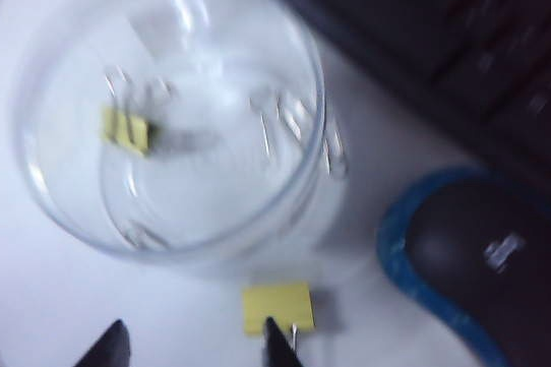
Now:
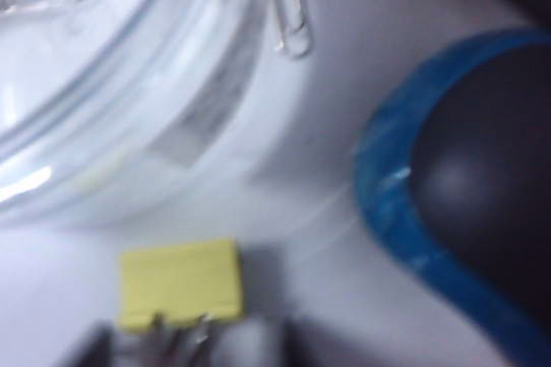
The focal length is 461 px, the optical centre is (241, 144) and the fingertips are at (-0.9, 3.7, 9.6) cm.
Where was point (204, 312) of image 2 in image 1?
[293, 325]
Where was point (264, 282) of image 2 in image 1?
[325, 311]
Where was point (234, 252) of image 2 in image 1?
[308, 291]
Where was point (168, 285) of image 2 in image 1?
[271, 309]
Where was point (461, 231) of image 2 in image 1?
[433, 274]
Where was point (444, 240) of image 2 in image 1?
[428, 281]
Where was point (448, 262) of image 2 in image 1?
[429, 291]
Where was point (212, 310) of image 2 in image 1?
[298, 323]
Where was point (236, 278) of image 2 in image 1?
[310, 306]
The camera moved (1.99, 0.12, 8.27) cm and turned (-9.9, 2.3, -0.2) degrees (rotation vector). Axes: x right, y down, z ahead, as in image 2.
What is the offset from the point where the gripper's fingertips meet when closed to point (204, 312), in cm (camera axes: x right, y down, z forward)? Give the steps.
Match in image 1: (293, 325)
Lens distortion: small
Corrected for the turn = (293, 325) rotated by (9.9, -2.3, 0.2) degrees = (272, 238)
Shift in y = 238 − 312 = -74 px
Pixels from centre = 238 − 144 = 94 px
Depth = (focal length × move down − pixels from centre × move ahead) / shift = (461 × 0.12 − 94 × 8.27) / (-74) = (55.32 − 777.38) / (-74) = -722.06 / (-74) = 9.8 cm
Right of the camera = (x − centre x) × depth / focal length = (204 − 241) × 9.8 / 461 = -0.8 cm
Down from the camera = (y − centre y) × depth / focal length = (312 − 144) × 9.8 / 461 = 3.6 cm
From the fingertips = (right, down, depth) − fingertips = (-0.8, 3.6, 9.8) − (-0.9, 3.7, 9.6) = (0.1, -0.1, 0.2) cm
If I closed now, would that point be between the fingertips? yes
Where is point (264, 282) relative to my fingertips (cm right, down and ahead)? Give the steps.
Match in image 1: (325, 311)
Lens distortion: small
Corrected for the turn = (325, 311) rotated by (9.9, -2.3, 0.2) degrees = (302, 225)
Shift in y = 225 − 282 = -57 px
Pixels from centre = 225 − 144 = 81 px
Depth = (focal length × move down − pixels from centre × move ahead) / shift = (461 × 0.12 − 81 × 8.27) / (-57) = (55.32 − 669.87) / (-57) = -614.55 / (-57) = 10.8 cm
Right of the camera = (x − centre x) × depth / focal length = (264 − 241) × 10.8 / 461 = 0.5 cm
Down from the camera = (y − centre y) × depth / focal length = (282 − 144) × 10.8 / 461 = 3.2 cm
From the fingertips = (right, down, depth) − fingertips = (0.5, 3.2, 10.8) − (-0.9, 3.7, 9.6) = (1.4, -0.5, 1.2) cm
If I closed now, would that point be between the fingertips? maybe
